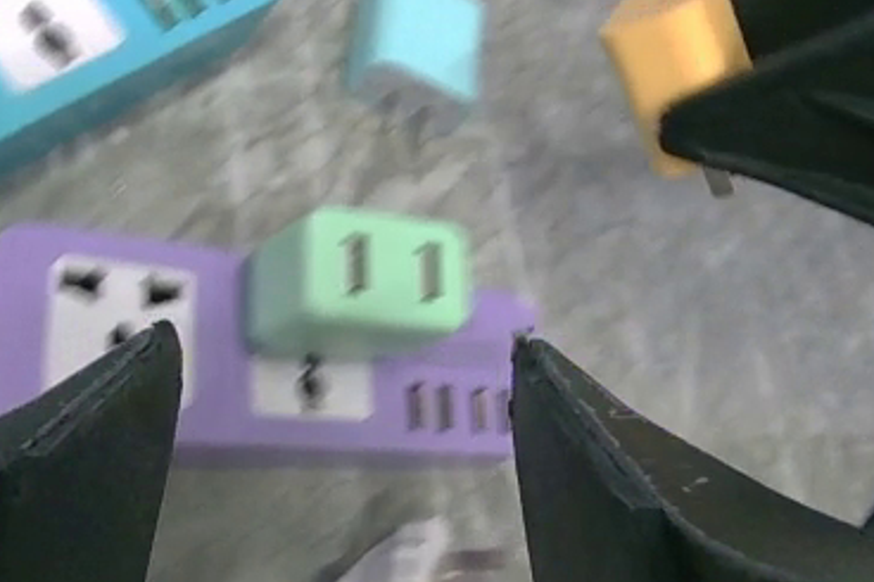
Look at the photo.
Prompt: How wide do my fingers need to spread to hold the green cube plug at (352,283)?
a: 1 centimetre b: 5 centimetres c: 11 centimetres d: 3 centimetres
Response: b: 5 centimetres

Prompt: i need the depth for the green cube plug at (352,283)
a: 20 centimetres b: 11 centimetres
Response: a: 20 centimetres

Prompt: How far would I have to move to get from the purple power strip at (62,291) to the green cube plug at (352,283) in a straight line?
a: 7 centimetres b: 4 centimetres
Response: a: 7 centimetres

